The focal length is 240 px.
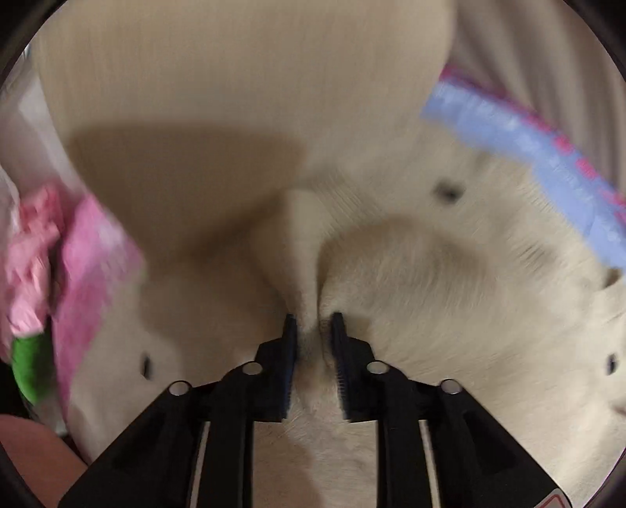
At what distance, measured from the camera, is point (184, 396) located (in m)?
0.062

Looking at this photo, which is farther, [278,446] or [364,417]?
[278,446]

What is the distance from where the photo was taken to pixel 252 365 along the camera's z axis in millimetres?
79

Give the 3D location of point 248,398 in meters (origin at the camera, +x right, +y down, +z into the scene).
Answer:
(-0.021, 0.043, 0.066)

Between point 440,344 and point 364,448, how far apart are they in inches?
2.80

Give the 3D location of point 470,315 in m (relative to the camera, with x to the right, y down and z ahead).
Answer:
(0.090, 0.031, 0.117)

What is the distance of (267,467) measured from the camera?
0.100 meters

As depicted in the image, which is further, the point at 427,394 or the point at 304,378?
the point at 304,378

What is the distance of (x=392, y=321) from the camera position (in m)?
0.122

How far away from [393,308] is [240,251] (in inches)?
4.18

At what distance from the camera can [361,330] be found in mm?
122

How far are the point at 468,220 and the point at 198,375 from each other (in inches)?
8.21

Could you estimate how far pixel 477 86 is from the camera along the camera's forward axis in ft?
0.701

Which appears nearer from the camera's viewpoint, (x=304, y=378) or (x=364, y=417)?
(x=364, y=417)

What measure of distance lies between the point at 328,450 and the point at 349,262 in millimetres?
107

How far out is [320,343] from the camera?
11.6 cm

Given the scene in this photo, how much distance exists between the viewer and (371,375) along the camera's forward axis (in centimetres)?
7.4
